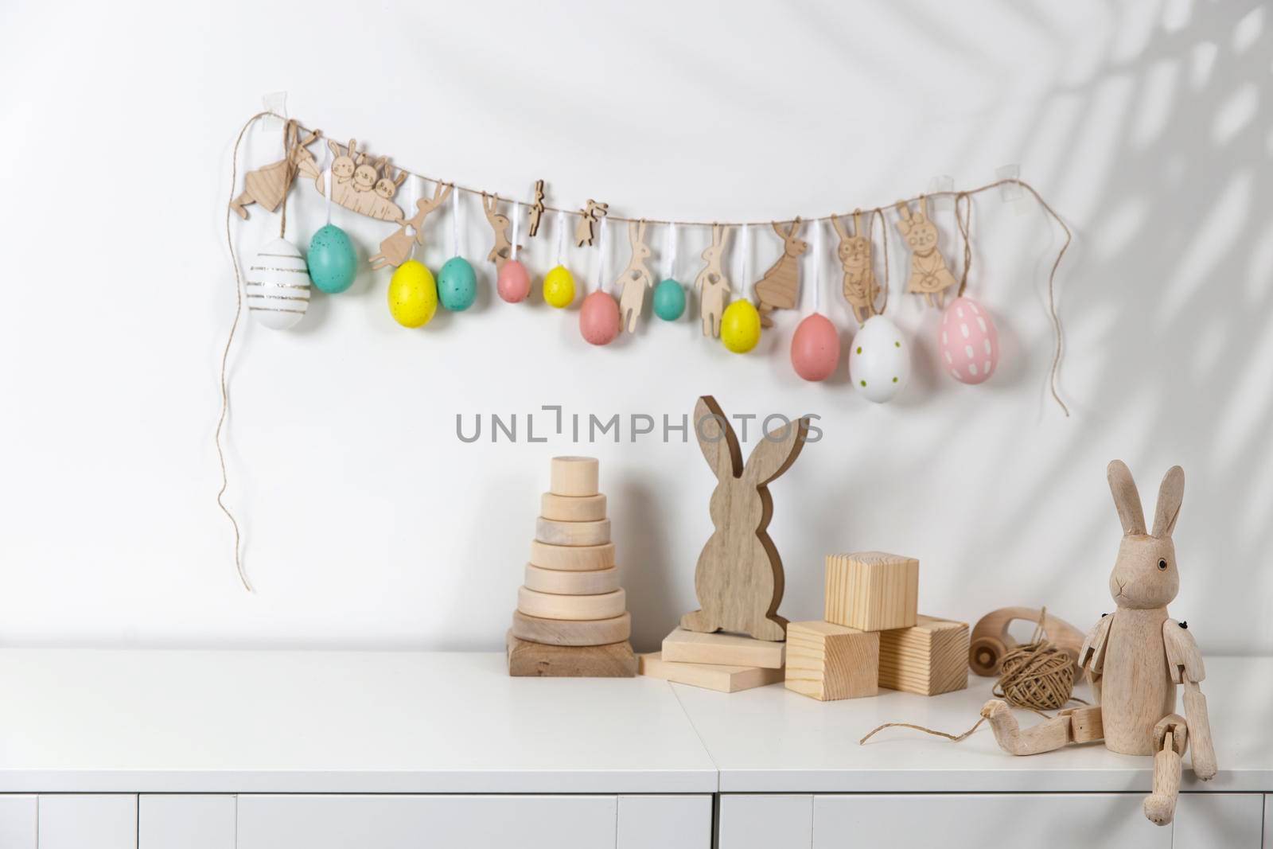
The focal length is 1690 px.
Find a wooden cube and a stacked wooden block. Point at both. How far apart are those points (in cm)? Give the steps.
Wooden cube: at (831, 661), depth ≈ 112.3 cm
Stacked wooden block: at (572, 587), depth ≈ 115.9 cm
Gap across the image ≈ 18.0 cm
Depth gap = 115.9 - 112.3 = 3.6 cm
Total distance = √(gap across the image² + depth gap²) = √(18.0² + 3.6²) = 18.4 cm
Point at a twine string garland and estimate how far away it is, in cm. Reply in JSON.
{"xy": [876, 212], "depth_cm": 124.2}
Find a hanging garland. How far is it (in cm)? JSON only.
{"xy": [597, 309], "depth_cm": 120.2}
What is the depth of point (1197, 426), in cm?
127.6
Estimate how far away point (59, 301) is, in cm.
120.5
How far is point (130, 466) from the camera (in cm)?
121.8
